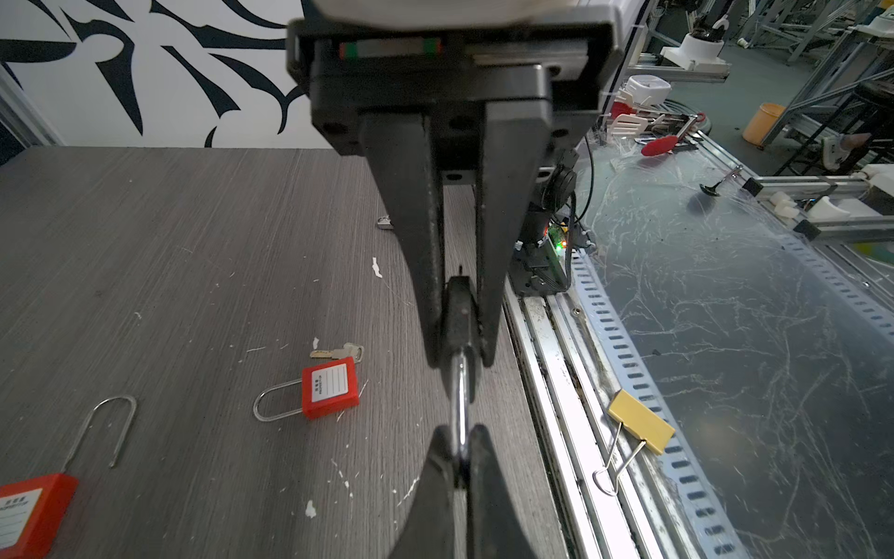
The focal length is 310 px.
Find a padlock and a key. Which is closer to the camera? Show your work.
Padlock: pixel (327, 381), depth ~ 28.3 cm
Key: pixel (352, 350), depth ~ 32.5 cm
Comparison: 28.3 < 32.5
Answer: padlock
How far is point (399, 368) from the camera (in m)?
0.318
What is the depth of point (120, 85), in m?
0.518
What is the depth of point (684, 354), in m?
0.351
